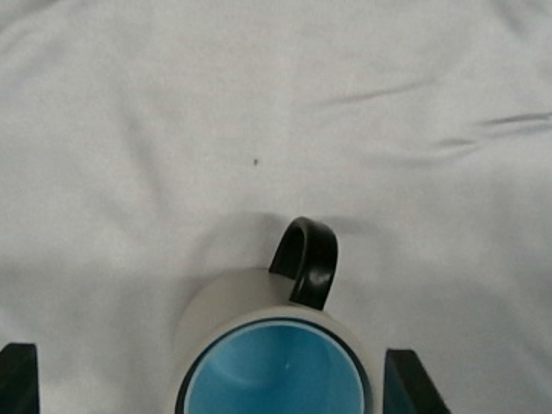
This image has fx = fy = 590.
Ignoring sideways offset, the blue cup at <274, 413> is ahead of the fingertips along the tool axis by 12.4 cm.
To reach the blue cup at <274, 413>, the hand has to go right.
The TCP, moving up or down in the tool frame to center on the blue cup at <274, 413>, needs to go 8.0 cm down.
